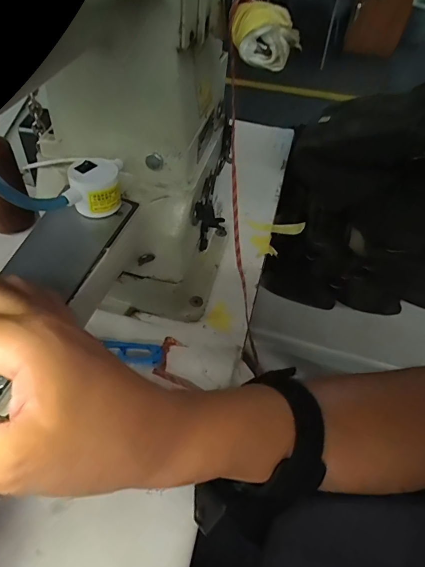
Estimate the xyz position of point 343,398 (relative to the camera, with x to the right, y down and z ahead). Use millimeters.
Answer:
(98, 87, 289)

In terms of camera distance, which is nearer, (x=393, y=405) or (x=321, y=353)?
(x=393, y=405)

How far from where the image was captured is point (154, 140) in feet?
0.989

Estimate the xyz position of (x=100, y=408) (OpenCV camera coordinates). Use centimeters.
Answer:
(-4.9, 5.5, 16.7)

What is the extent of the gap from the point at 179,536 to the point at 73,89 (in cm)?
34.1

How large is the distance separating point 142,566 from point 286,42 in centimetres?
36.0

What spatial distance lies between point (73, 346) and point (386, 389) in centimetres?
21.8

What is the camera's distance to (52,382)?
0.160 metres

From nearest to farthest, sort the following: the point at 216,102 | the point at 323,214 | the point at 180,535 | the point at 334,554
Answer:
the point at 180,535, the point at 216,102, the point at 334,554, the point at 323,214

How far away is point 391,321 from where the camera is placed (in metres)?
0.700

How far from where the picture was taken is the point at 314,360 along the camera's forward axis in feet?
2.269

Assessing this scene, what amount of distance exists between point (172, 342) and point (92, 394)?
7.63 inches

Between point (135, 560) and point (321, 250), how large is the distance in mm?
465

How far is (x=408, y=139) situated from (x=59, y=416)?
19.64 inches

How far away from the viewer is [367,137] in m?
0.529

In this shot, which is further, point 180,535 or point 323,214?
point 323,214

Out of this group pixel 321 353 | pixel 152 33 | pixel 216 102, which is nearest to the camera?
pixel 152 33

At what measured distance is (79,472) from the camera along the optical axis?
15.8 centimetres

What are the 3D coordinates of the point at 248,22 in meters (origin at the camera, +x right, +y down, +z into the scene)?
(0.022, -0.158, 0.236)

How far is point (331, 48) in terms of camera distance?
7.633 feet

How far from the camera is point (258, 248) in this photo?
52.1 centimetres

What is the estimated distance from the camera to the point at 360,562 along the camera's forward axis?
386 millimetres

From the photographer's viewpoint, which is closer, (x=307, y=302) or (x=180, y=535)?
(x=180, y=535)
